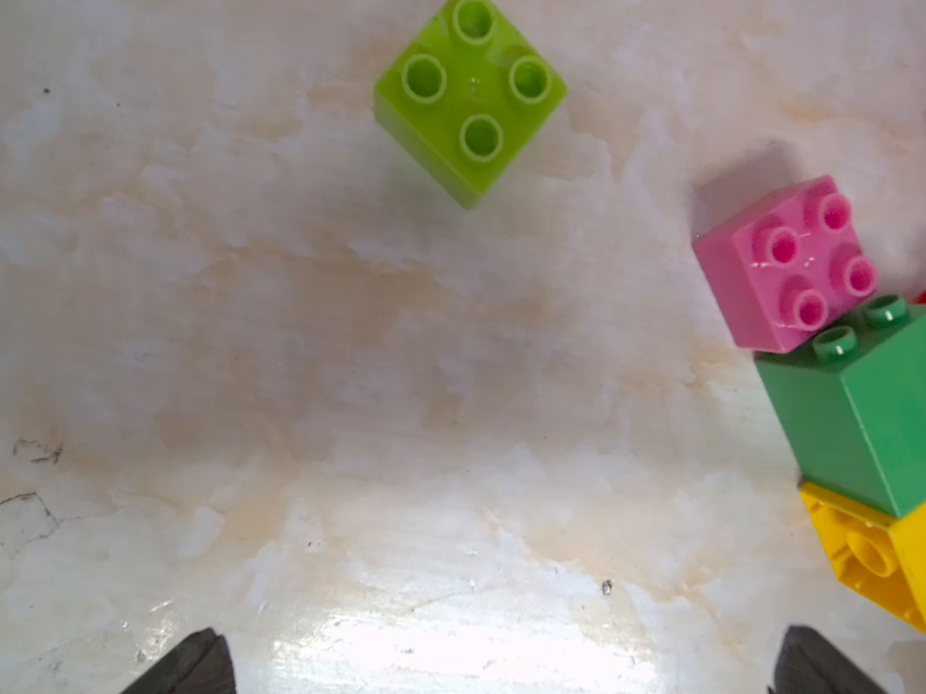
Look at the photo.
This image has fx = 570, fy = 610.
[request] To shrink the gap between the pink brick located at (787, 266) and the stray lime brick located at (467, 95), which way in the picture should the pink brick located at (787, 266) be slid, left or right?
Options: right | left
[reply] left
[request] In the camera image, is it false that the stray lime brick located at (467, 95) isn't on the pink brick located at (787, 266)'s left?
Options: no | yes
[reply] yes
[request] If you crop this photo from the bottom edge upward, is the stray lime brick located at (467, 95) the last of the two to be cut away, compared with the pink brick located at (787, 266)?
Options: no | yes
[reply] yes
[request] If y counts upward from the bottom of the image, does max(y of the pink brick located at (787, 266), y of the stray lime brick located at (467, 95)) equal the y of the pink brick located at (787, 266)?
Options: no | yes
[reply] no
